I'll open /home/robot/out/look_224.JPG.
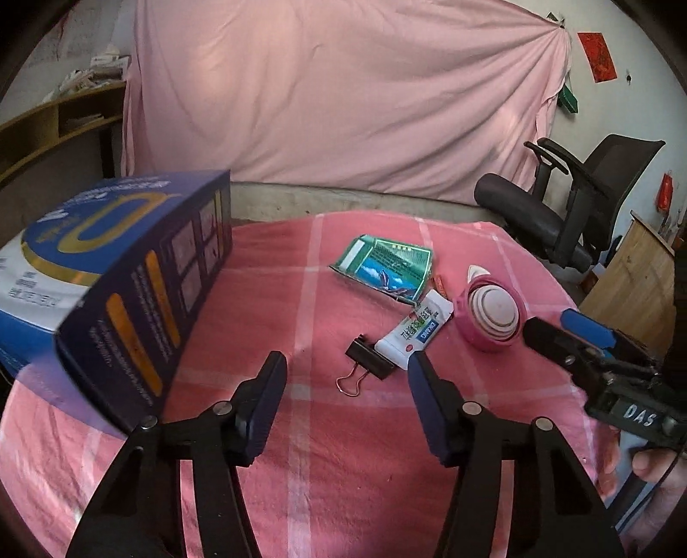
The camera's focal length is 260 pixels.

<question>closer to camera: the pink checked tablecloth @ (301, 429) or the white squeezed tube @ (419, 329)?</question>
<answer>The pink checked tablecloth</answer>
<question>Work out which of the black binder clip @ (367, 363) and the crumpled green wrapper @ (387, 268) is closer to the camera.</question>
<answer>The black binder clip</answer>
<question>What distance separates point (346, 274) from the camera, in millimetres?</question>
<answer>~187 mm</answer>
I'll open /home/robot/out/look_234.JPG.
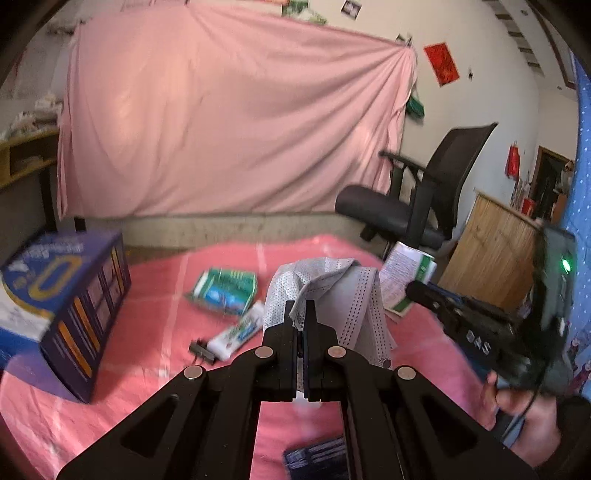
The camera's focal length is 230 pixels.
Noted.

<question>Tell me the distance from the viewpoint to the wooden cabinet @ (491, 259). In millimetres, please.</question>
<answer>~596 mm</answer>
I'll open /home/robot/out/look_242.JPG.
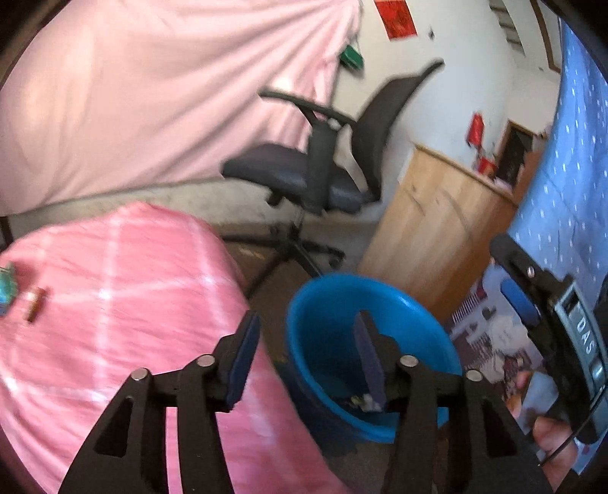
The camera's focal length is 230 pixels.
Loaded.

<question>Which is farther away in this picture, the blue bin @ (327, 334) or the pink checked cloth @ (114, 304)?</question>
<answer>The blue bin</answer>
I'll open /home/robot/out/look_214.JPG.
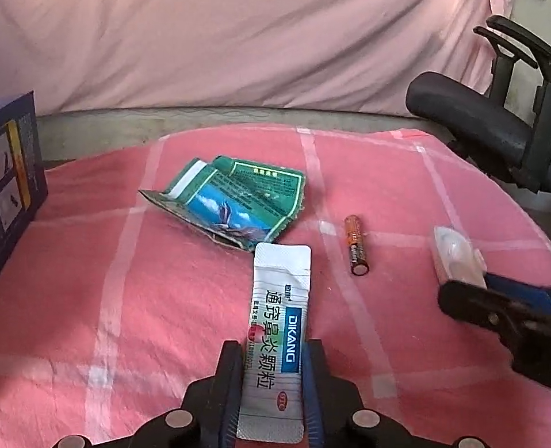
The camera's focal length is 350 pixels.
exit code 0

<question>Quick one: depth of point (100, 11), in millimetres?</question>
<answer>~783 mm</answer>
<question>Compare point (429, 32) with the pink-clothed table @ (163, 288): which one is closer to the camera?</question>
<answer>The pink-clothed table @ (163, 288)</answer>
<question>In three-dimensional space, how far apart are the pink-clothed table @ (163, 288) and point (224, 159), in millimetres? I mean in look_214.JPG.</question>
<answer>~101 mm</answer>
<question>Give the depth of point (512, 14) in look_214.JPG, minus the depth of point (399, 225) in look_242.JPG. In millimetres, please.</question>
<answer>235 mm</answer>
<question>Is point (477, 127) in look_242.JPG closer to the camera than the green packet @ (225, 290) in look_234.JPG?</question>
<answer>No</answer>
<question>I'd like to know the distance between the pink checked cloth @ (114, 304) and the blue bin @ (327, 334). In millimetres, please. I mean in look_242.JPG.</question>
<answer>~328 mm</answer>
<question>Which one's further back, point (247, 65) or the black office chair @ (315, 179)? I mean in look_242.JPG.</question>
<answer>Point (247, 65)</answer>
